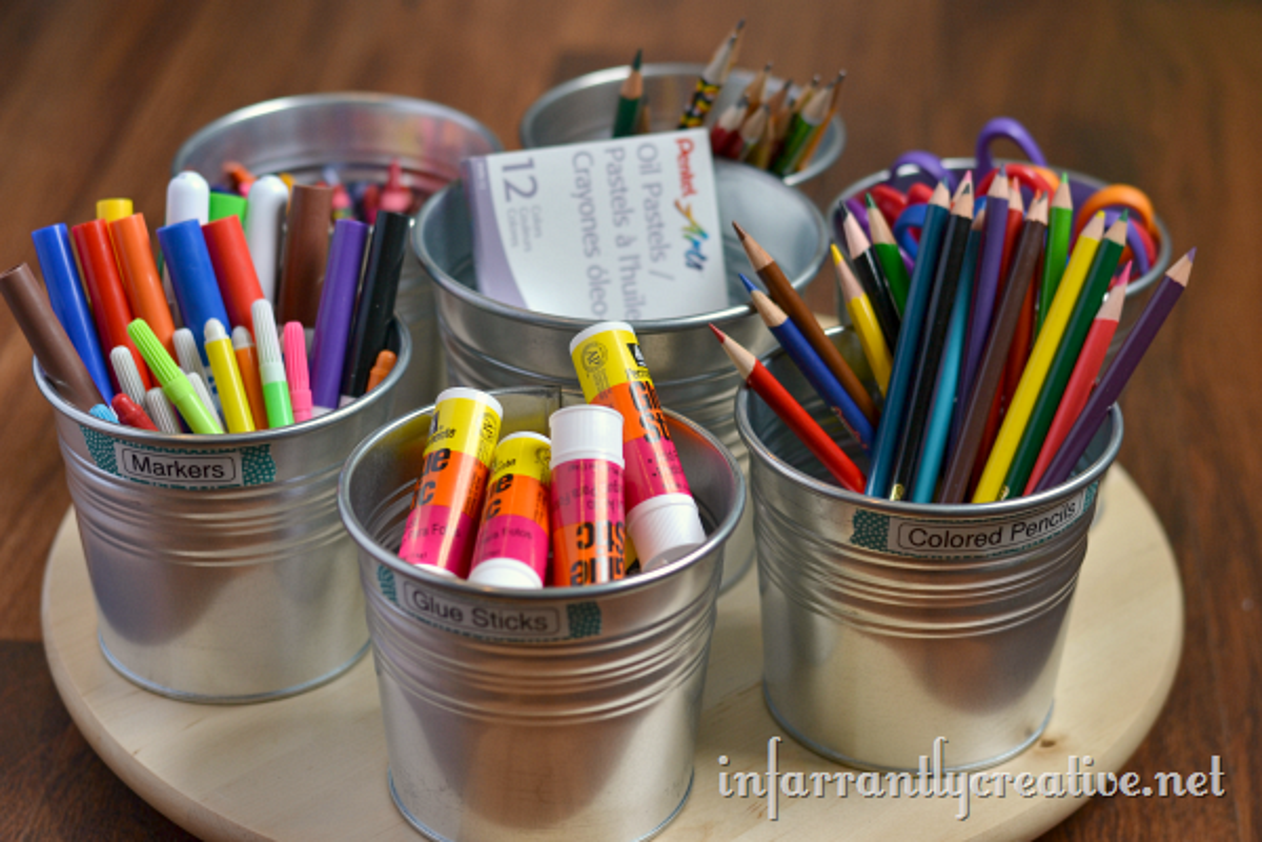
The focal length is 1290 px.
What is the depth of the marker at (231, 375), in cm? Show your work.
Opposite edges: (209, 319), (242, 432)
True span parallel to the image plane ~ 4.1 cm
Span in pixels = sqrt((242 - 209)**2 + (432 - 319)**2) = 118 px
Distance from the camera = focal length * true span / span in pixels = 1290 * 4.1 / 118 = 44.8 cm
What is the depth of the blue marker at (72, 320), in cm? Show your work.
Opposite edges: (53, 223), (104, 402)
True span parallel to the image plane ~ 6.8 cm
Span in pixels = sqrt((104 - 53)**2 + (402 - 223)**2) = 186 px
Distance from the camera = focal length * true span / span in pixels = 1290 * 6.8 / 186 = 47.2 cm
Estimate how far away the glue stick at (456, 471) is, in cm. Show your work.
Opposite edges: (474, 389), (433, 571)
True span parallel to the image plane ~ 5.9 cm
Span in pixels = sqrt((474 - 433)**2 + (571 - 389)**2) = 187 px
Distance from the camera = focal length * true span / span in pixels = 1290 * 5.9 / 187 = 40.7 cm
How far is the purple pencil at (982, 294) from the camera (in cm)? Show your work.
Opposite edges: (994, 178), (954, 444)
True span parallel to the image plane ~ 9.2 cm
Span in pixels = sqrt((994 - 954)**2 + (444 - 178)**2) = 269 px
Distance from the camera = focal length * true span / span in pixels = 1290 * 9.2 / 269 = 44.1 cm
